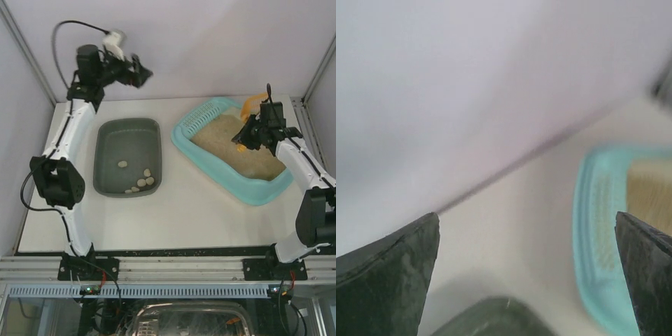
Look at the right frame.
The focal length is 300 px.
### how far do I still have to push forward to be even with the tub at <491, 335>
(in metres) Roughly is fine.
About 0.02 m along the axis.

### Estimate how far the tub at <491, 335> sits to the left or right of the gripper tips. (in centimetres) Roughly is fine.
Around 5 cm to the left.

